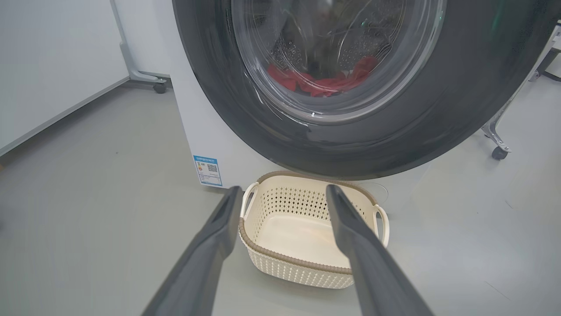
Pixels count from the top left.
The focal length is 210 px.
In camera coordinates, the caster at (499, 151) has a depth of 897 mm.
The z-distance from the camera to point (487, 202) is 700 mm.
The distance from the camera to point (520, 105) is 1469 mm.
The camera sees point (80, 157) at a depth of 682 mm.
From the camera's viewpoint, the farther of point (180, 217) and point (444, 168) is point (444, 168).
The camera is separated from point (147, 238) by 498 mm.
From where the picture was taken, point (472, 244) is about 567 mm away.
A string stretched from point (80, 157) to the caster at (499, 151) would measure 1630 mm.
